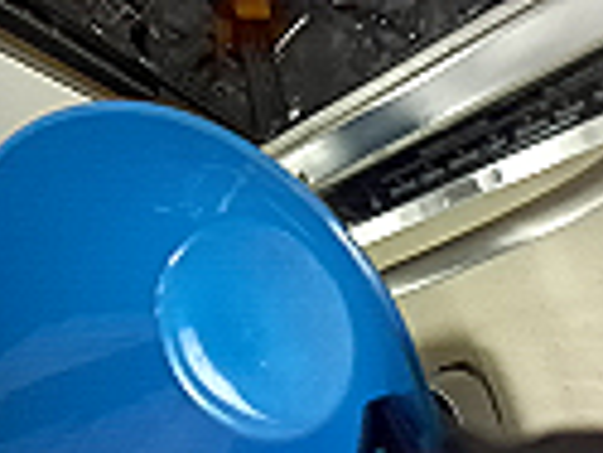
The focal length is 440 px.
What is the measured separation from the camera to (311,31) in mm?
1087

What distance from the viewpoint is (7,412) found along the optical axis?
17.8 centimetres

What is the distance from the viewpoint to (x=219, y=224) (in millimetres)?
168

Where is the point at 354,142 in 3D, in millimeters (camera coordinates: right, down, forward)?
(34, -54, 277)

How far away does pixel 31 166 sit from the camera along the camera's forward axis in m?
0.146

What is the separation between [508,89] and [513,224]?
99 mm

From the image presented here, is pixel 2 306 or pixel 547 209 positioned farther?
pixel 547 209

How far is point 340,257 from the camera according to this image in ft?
0.425

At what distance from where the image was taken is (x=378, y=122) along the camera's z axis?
0.268 m

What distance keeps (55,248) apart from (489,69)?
22.7 centimetres

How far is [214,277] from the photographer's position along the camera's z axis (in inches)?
7.33

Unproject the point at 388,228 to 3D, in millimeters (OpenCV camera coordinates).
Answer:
(58, 2, 286)

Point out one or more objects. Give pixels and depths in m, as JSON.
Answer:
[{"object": "open stainless-steel dishwasher door", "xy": [508, 132], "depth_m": 0.243}, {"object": "round blue plastic bowl", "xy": [171, 291], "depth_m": 0.198}]

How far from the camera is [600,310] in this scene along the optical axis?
71.2 cm

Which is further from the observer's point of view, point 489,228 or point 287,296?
point 489,228

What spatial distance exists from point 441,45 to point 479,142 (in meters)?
0.065

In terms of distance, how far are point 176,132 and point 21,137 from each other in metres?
0.050

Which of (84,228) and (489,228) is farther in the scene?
(489,228)
